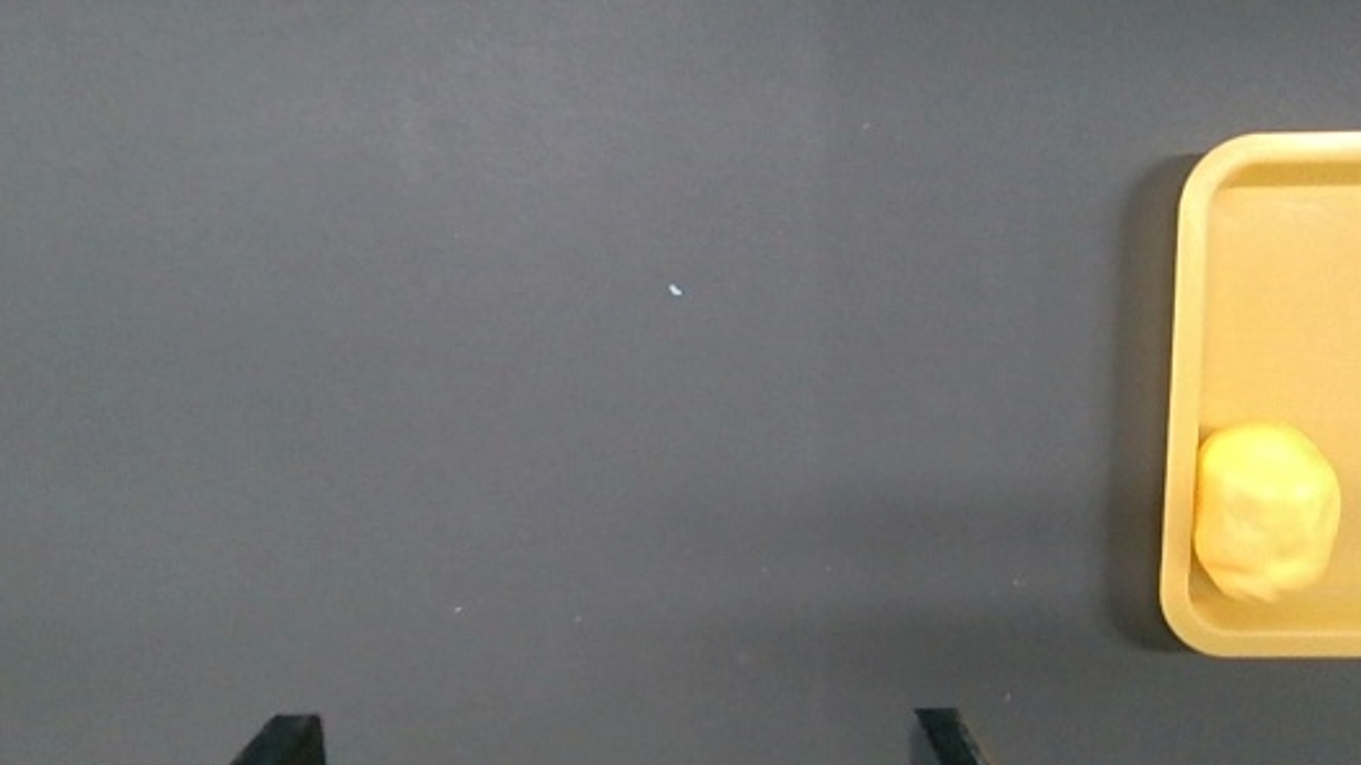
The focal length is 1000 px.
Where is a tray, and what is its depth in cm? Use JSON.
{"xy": [1339, 257], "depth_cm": 50.9}
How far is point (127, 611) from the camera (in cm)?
56.9
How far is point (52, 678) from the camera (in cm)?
57.7
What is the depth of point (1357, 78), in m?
0.498
